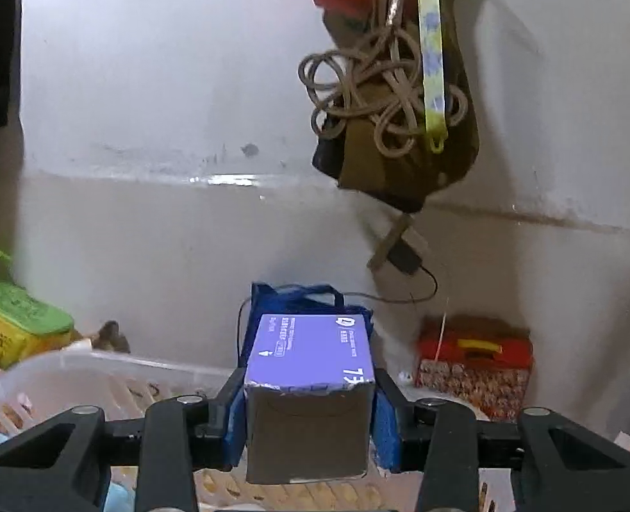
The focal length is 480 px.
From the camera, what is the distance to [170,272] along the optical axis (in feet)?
3.504

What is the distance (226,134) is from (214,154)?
5.2 centimetres

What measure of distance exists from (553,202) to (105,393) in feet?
3.225

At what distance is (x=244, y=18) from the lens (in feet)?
3.223

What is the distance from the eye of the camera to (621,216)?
95.6cm

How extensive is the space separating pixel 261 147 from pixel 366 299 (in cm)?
40.2

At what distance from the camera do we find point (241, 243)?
1046 millimetres

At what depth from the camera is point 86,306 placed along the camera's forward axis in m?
1.099

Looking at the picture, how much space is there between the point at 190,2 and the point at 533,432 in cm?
115.2

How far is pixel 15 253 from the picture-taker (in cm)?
110.2

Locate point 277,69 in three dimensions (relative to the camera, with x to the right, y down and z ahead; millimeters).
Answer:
(-82, -409, 993)

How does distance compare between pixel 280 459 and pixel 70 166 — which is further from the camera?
pixel 70 166

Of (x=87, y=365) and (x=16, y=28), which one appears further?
(x=16, y=28)

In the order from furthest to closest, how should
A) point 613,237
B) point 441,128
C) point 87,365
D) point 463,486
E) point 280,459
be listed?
point 613,237, point 441,128, point 87,365, point 280,459, point 463,486

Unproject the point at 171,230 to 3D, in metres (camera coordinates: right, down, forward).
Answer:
(-0.326, -0.059, 1.056)

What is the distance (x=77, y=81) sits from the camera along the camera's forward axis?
1033 mm

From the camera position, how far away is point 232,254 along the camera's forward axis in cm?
105.0

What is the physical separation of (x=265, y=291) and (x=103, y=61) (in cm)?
69.0

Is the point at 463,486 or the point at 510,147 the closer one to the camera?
the point at 463,486

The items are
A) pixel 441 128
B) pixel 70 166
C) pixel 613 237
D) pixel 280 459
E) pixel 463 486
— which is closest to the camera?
pixel 463 486

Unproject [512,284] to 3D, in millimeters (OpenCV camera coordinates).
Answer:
(441, 61, 1005)

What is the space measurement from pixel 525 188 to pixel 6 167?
1.295 m

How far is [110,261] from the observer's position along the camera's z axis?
107.9 cm
